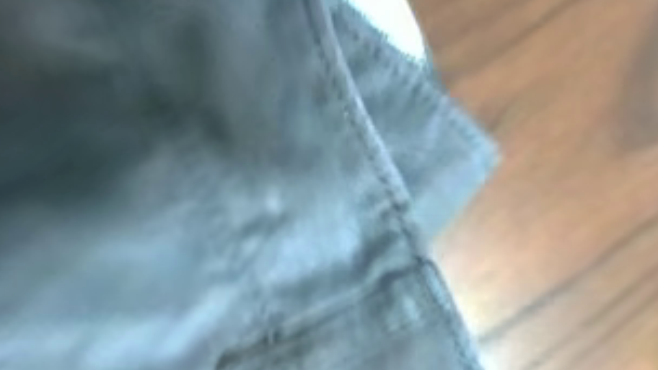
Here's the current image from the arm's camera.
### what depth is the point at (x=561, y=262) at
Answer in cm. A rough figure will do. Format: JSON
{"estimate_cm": 21}

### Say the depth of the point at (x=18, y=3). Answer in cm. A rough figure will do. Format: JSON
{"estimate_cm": 14}

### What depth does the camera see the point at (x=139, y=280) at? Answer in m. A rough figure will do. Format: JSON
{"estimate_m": 0.16}

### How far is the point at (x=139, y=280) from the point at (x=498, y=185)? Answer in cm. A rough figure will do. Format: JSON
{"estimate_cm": 10}

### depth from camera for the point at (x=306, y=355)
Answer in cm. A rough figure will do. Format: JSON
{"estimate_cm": 18}

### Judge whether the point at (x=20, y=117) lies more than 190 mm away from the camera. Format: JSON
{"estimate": false}

